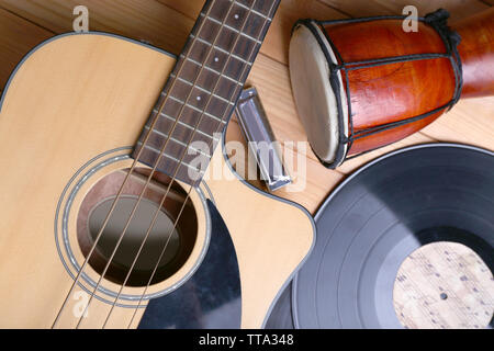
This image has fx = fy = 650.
[request] If I'm looking through this camera, how far away is the metal harmonica cover? Report lengths in inches.
[reply] The metal harmonica cover sits about 25.3 inches away.
[request] From this vantage point, how far off is the drum head at x=316, y=92? Report lengths in inches.
[reply] Around 22.5 inches.
[request] which is deeper point x=484, y=116 or the drum body at x=369, y=83
[reply] The farther one is point x=484, y=116.
[request] the depth at the guitar sound hole? Report lengths in inches.
[reply] Around 22.5 inches.
[request] how far is it the guitar sound hole at x=137, y=228 to the drum body at x=369, y=83
Report lengths in inches.
[reply] Looks like 9.3 inches.
[request] How far is point x=470, y=227 from where the picture was taken? Report lengths in inches.
[reply] Depth: 26.0 inches.
